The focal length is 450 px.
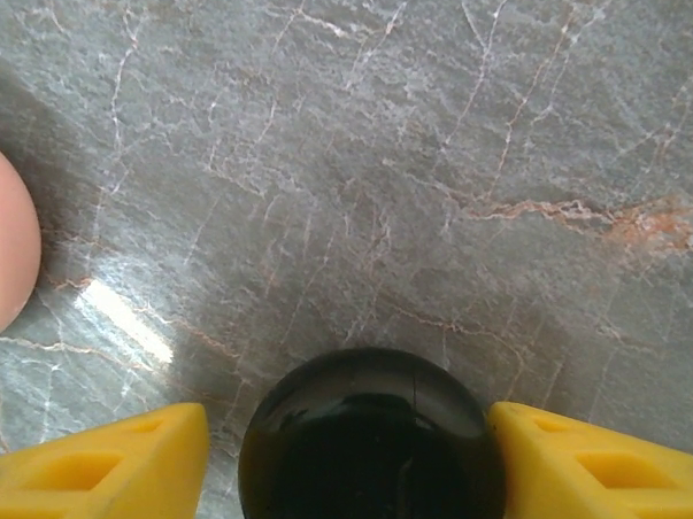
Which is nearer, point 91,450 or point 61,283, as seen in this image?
point 91,450

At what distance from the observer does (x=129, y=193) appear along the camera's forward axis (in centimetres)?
9.1

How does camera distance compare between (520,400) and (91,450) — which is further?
(520,400)

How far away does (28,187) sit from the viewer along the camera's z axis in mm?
92

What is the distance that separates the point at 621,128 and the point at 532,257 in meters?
0.029

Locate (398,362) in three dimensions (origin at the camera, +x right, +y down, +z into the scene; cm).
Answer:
(0.9, 1.9, 8.2)

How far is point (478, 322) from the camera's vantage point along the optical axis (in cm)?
9.0

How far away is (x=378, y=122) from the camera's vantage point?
85 mm

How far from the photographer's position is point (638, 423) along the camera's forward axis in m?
0.092

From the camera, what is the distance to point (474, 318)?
0.090 m

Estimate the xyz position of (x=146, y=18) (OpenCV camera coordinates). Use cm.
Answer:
(-3.9, -4.6, 8.5)

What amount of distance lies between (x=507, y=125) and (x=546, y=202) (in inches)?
0.65

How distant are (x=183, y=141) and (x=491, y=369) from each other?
0.253ft

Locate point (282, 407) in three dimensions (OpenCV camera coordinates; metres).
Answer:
(-0.011, 0.026, 0.078)

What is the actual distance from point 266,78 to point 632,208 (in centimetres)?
7.4

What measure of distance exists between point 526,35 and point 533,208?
0.032 metres

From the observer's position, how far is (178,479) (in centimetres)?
8.0

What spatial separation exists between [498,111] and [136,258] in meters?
0.078

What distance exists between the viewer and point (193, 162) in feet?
0.292

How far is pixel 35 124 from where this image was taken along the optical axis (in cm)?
9.0
